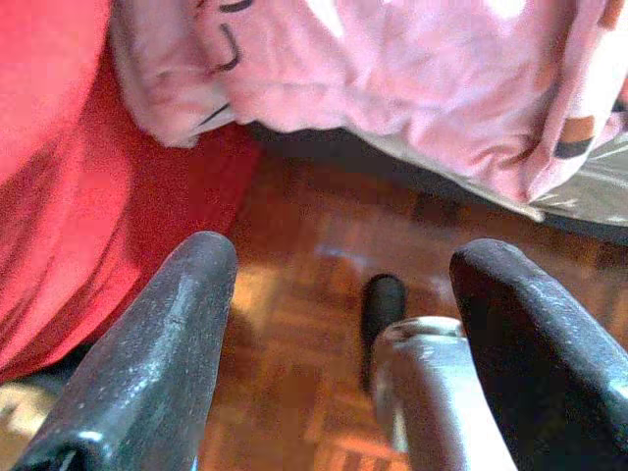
pixel (609, 187) z distance from camera: 31.4 centimeters
distance between pixel (308, 76) and the brown parquet floor at (305, 236): 42.2 centimeters
range to the brown parquet floor at (305, 236): 66.9 centimeters
depth of pixel (98, 240): 33.0 centimeters
camera range to pixel (588, 52): 18.3 centimeters
depth to pixel (308, 76): 26.1 centimeters
nearest pick (pixel (511, 367), pixel (260, 79)): pixel (511, 367)
Euclidean pixel (180, 307)–pixel (511, 367): 6.1 centimeters
